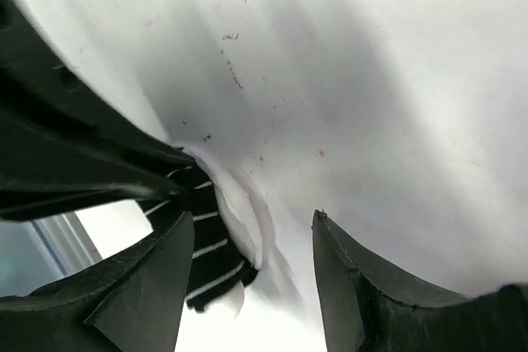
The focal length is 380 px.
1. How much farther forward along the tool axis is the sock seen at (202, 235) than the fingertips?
about 1.0 cm
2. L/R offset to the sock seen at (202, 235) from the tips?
2.4 cm left
